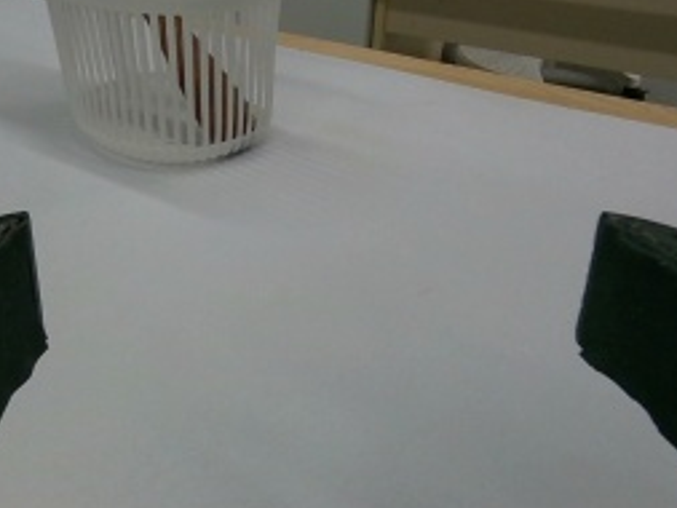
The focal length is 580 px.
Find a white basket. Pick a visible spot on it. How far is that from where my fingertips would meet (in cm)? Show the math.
Where the fingertips would meet: at (301, 242), depth: about 11.2 cm
White basket: at (164, 44), depth: about 27.4 cm
Forward = object depth - fingertip depth = 27.4 - 11.2 = 16.2 cm
Right of the fingertips: about -5.1 cm
Down from the fingertips: about -8.2 cm
Distance = sqrt(forward^2 + right^2 + down^2) = sqrt(16.2^2 + (-5.1)^2 + (-8.2)^2) = 18.9 cm
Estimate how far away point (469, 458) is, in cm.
17.1
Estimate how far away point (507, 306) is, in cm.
22.6
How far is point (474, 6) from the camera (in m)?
1.368
